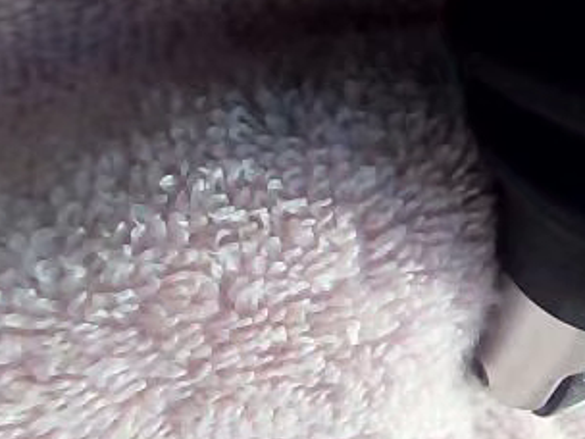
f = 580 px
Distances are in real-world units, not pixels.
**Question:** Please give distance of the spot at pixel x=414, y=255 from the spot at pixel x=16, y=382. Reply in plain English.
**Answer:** Best guess: 46mm.

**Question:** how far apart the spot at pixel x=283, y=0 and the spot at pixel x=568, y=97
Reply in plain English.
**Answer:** Looks like 34mm.

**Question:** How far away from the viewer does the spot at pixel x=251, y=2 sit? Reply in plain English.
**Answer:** 70mm or so.

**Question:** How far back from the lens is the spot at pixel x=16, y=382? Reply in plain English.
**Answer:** About 67mm from the camera.

